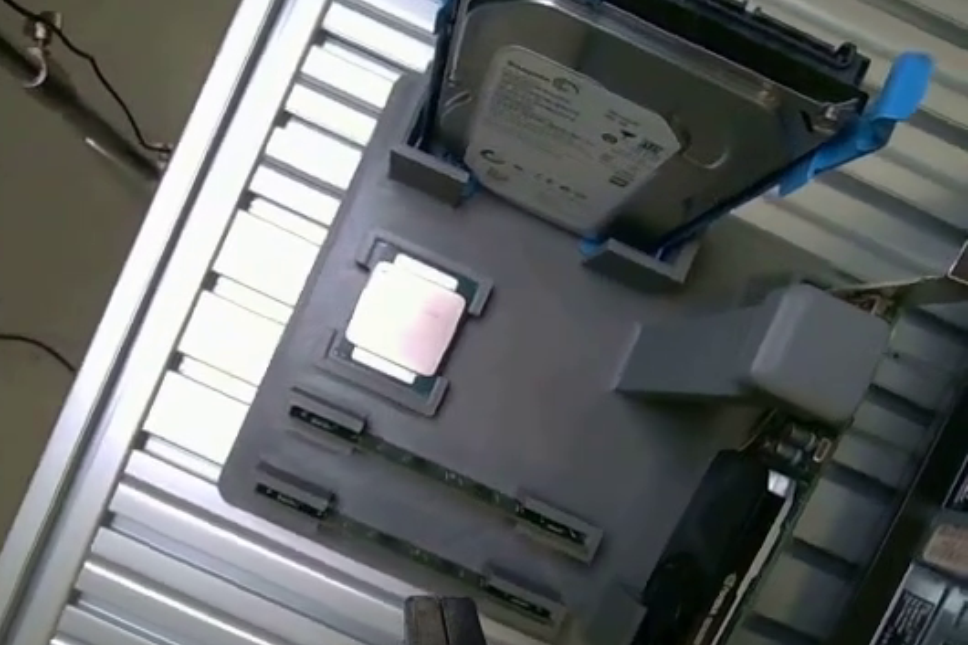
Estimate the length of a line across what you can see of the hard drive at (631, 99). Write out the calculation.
Physical span: about 10.4 cm
Endpoints: (447, 11), (782, 172)
Span in pixels = sqrt((782 - 447)^2 + (172 - 11)^2) = 372 px
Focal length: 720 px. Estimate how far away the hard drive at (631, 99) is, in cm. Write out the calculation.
Distance from the camera = focal length * physical span / span in pixels = 720 * 10.4 / 372 = 20.1 cm
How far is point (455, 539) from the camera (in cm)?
32.3
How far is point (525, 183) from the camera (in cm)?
28.2
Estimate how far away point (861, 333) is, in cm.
18.1
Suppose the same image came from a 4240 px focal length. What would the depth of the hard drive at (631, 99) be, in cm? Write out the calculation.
Distance from the camera = focal length * physical span / span in pixels = 4240 * 10.4 / 372 = 118.5 cm
